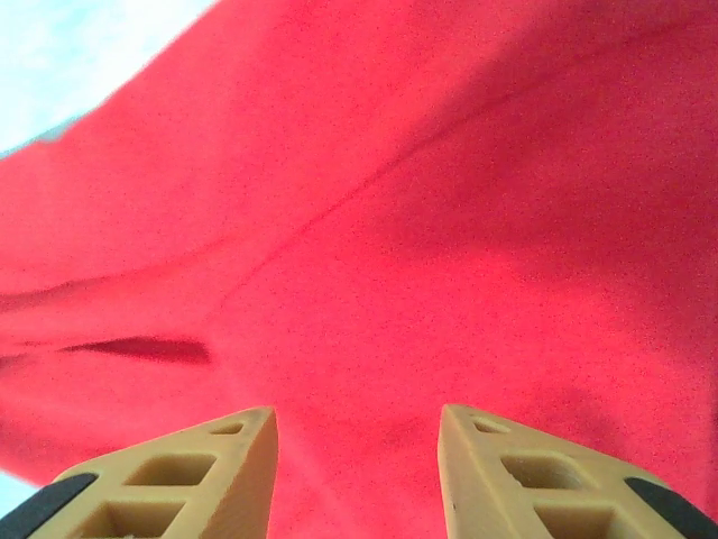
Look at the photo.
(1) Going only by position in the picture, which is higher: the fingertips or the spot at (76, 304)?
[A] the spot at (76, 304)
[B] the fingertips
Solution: [A] the spot at (76, 304)
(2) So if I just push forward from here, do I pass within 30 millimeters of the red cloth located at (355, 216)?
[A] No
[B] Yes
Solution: [B] Yes
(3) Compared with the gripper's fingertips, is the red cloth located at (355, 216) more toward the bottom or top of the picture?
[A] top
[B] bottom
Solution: [A] top
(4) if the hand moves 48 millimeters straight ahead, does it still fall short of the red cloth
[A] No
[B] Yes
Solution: [B] Yes
